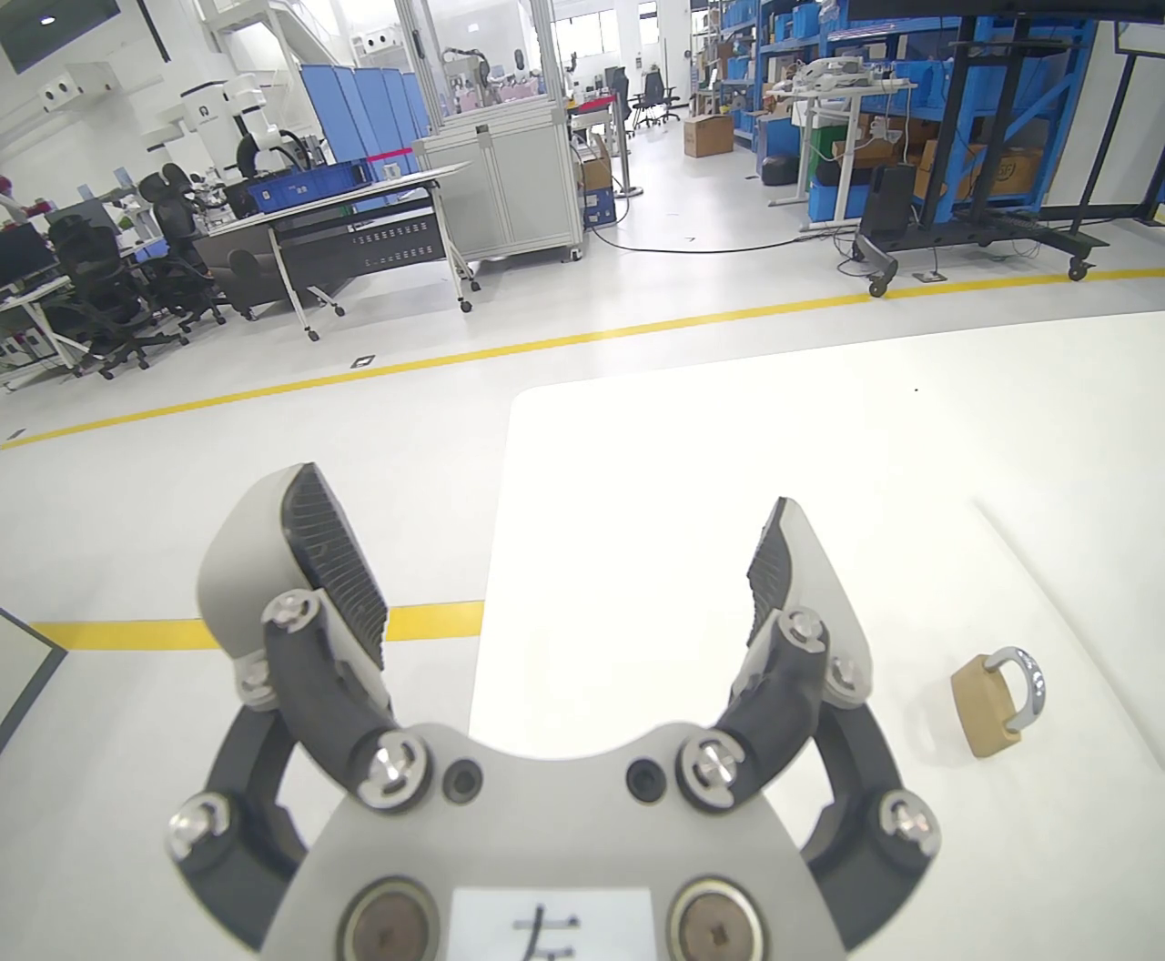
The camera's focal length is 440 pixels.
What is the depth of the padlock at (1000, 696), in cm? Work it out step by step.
Physical size ≈ 4.3 cm
Edges: (984, 654), (1018, 741)
Size in pixels = √((1018 − 984)² + (741 − 654)²) = 93 px
Distance from the camera = focal length × physical size / size in pixels = 440 × 4.3 / 93 = 20.3 cm
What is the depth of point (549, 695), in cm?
27.3
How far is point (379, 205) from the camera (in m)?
2.293
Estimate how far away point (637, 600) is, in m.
0.307
